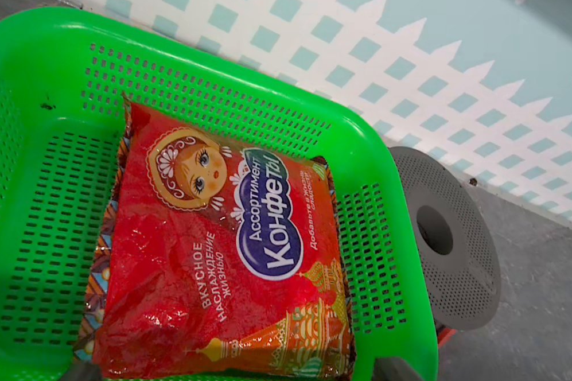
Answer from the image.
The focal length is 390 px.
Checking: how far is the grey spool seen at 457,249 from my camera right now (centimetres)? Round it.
Approximately 43 cm
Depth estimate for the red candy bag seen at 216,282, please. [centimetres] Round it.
Approximately 30 cm
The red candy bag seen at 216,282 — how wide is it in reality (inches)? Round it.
Approximately 9 in
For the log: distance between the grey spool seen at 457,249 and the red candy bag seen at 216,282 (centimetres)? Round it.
Approximately 29 cm
